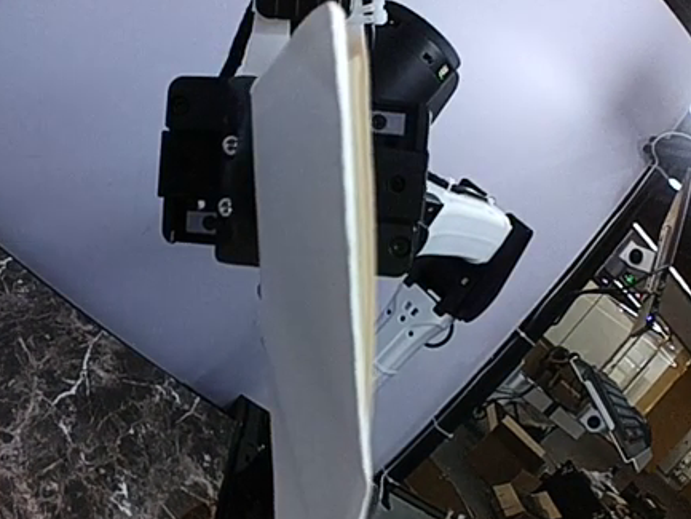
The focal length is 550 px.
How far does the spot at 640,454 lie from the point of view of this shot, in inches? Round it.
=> around 28 in
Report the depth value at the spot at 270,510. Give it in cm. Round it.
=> around 61 cm
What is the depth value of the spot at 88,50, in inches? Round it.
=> around 27 in
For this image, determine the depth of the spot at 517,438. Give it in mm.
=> around 3579 mm
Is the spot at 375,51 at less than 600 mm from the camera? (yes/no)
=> yes
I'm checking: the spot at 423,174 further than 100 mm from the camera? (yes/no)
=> yes
